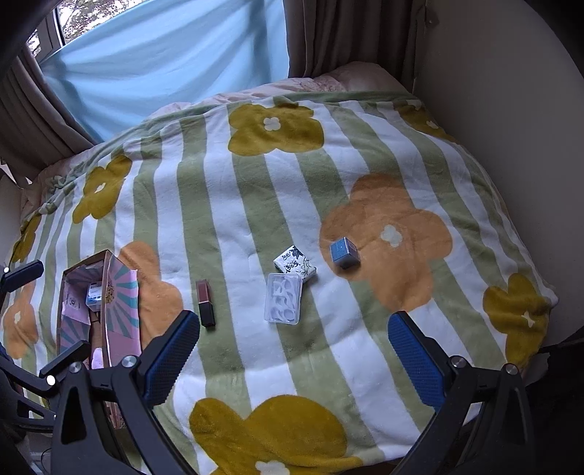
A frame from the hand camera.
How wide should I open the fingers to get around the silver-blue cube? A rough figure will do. Maybe 2 inches.
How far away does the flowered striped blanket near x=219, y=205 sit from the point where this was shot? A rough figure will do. The depth is 17 inches.
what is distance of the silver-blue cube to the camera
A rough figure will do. About 14 inches from the camera.
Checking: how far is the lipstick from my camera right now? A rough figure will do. The depth is 14 inches.
